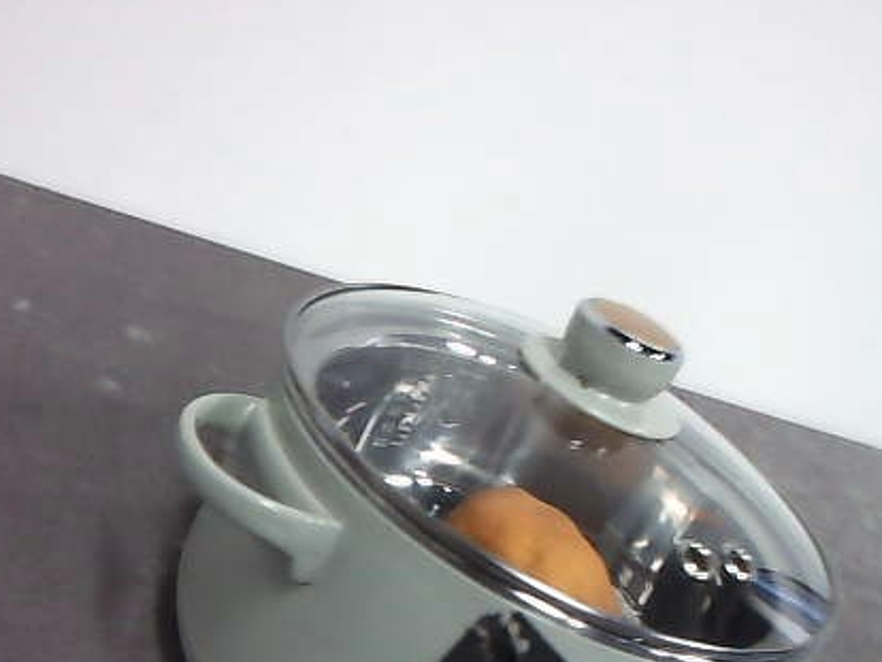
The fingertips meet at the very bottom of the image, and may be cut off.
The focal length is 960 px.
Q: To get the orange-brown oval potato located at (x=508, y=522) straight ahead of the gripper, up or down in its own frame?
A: You'd move down.
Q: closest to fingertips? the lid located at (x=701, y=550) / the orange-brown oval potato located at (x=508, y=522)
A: The orange-brown oval potato is nearer.
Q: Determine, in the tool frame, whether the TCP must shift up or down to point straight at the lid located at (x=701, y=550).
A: Move the gripper down.
